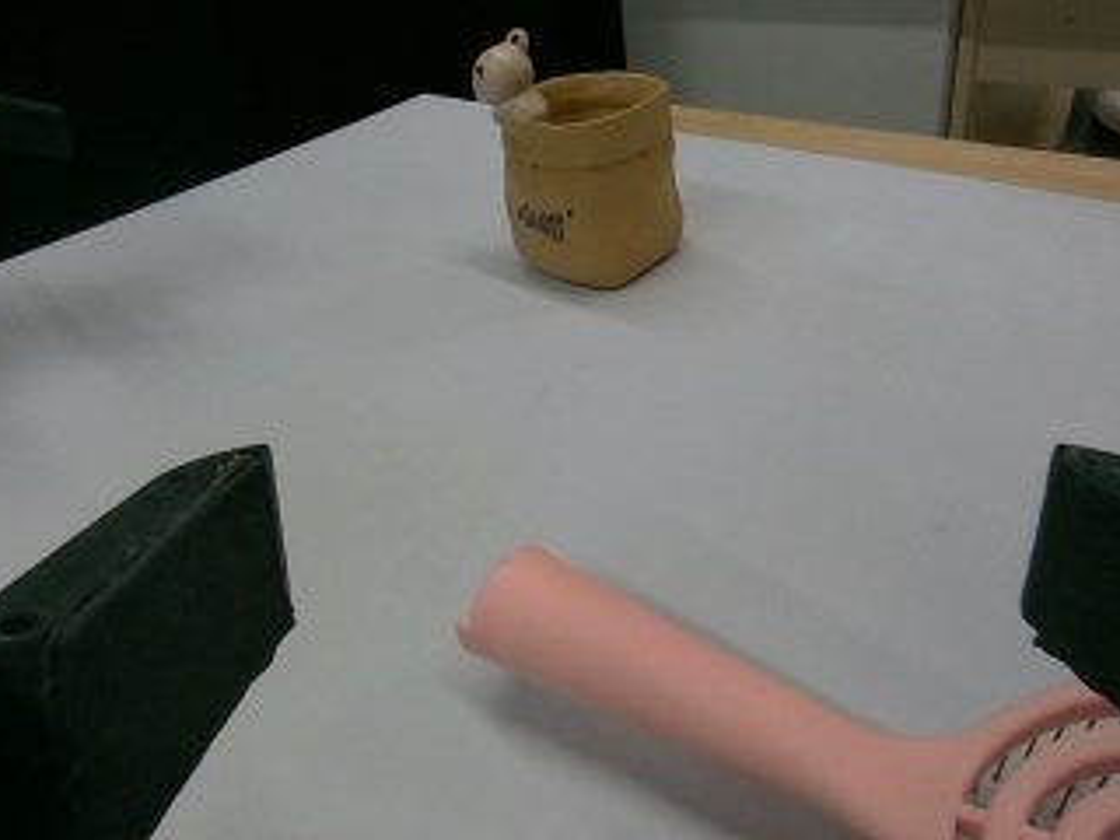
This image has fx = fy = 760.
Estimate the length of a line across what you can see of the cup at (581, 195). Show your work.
Actual size ≈ 10.1 cm
Edge pixels: (570, 73), (590, 286)
Size in pixels = √((590 - 570)² + (286 - 73)²) = 214 px
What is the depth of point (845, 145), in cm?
45.6
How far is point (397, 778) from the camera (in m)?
0.182
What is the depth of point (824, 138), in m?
0.470
